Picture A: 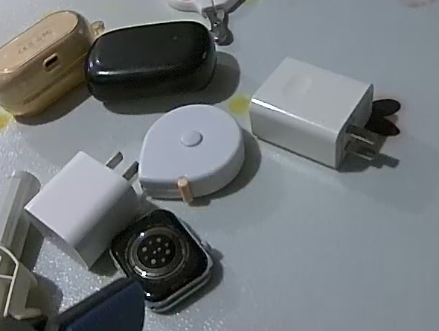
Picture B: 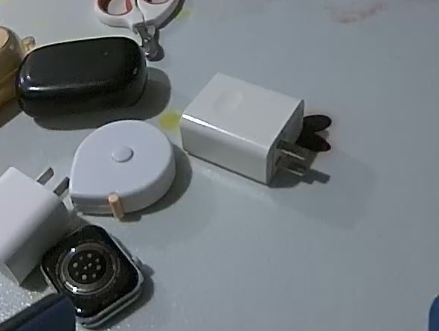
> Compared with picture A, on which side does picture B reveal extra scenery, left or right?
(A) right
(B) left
(A) right
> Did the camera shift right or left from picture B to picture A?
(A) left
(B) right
(A) left
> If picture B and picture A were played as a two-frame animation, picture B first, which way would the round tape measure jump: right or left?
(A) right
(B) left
(A) right
